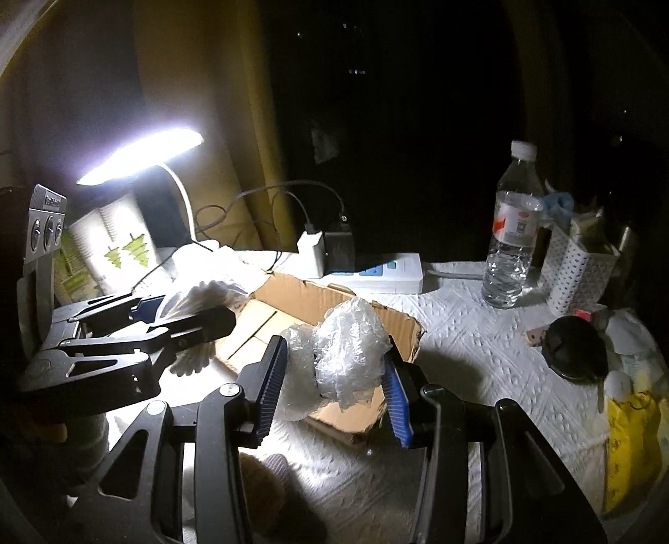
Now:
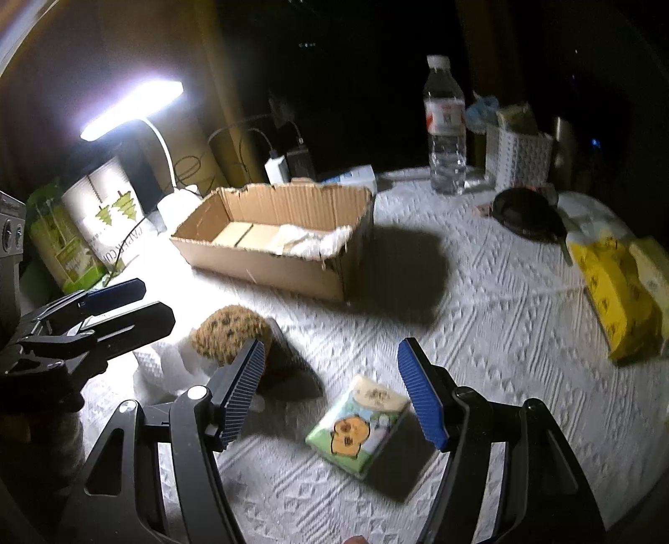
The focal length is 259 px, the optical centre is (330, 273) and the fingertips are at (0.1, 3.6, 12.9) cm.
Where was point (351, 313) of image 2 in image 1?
[369, 464]
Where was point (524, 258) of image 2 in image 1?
[560, 406]
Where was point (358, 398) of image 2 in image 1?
out of view
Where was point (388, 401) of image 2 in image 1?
out of view
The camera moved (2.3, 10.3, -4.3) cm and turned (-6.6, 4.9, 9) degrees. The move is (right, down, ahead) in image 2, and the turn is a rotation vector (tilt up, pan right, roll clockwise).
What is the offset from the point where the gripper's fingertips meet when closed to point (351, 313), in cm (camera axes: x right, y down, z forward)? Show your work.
Match in image 1: (369, 464)
Lens distortion: too large to triangulate
Estimated depth ≈ 24.8 cm
Right of the camera = (x - centre x) * depth / focal length = (351 - 330) * 24.8 / 259 = 2.0 cm
Down from the camera = (y - centre y) * depth / focal length = (313 - 273) * 24.8 / 259 = 3.8 cm
From the fingertips = (right, down, depth) - fingertips = (2.0, 3.8, 24.8) - (0.1, 3.6, 12.9) = (1.9, 0.2, 11.9) cm
Between the fingers? no
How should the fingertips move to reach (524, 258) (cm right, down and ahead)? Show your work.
Match in image 1: (560, 406)
Lens distortion: too large to triangulate
Estimated depth ≈ 24.6 cm
Right of the camera ≈ 23.3 cm
Down from the camera ≈ -1.8 cm
From the fingertips = (right, down, depth) - fingertips = (23.3, -1.8, 24.6) - (0.1, 3.6, 12.9) = (23.2, -5.4, 11.7) cm
Between the fingers? no
